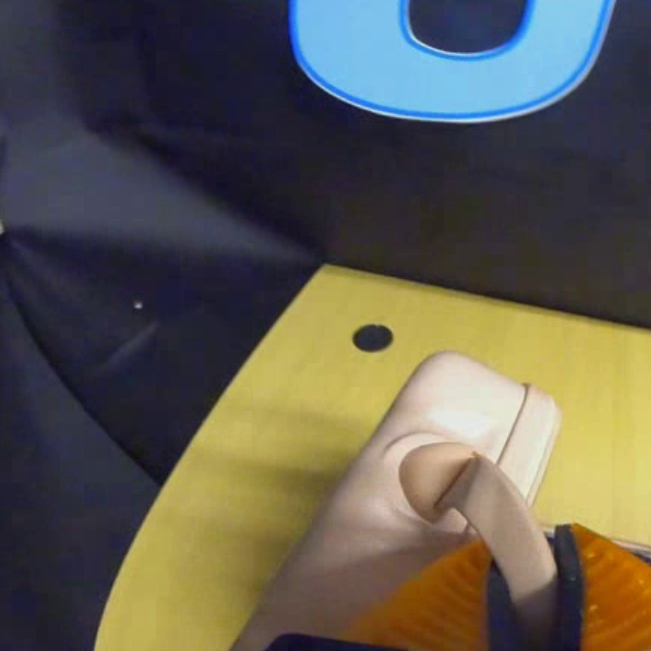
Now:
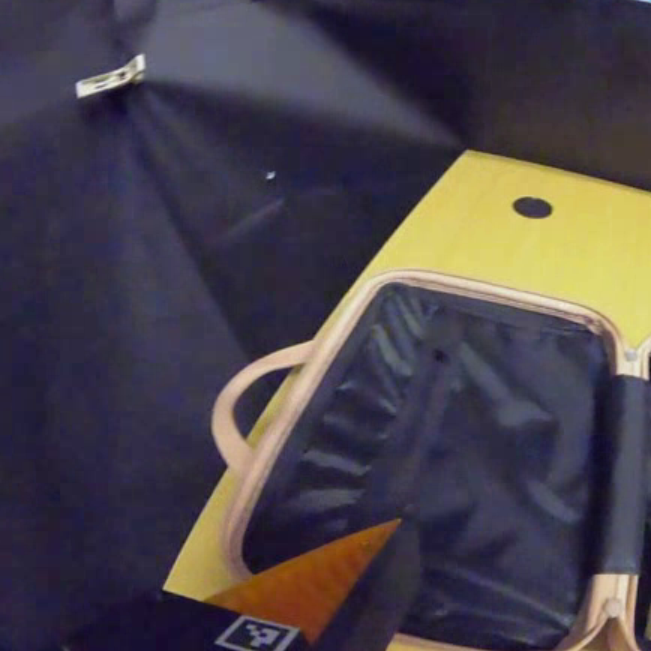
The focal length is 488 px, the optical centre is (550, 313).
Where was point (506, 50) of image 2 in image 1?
[317, 175]
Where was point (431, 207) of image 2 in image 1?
[277, 339]
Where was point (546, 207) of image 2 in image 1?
[387, 336]
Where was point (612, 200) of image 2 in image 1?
[459, 318]
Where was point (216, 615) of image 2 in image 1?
on the gripper
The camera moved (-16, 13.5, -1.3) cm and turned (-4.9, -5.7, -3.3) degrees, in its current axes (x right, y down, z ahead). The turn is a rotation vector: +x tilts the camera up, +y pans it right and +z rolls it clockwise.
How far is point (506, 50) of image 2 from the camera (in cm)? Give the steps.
Same point in image 1: (317, 175)
Lens distortion: too large to triangulate
Estimated depth: about 53.8 cm
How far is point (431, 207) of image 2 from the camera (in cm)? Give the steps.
Same point in image 1: (277, 339)
Lens distortion: too large to triangulate
Estimated depth: about 64.7 cm
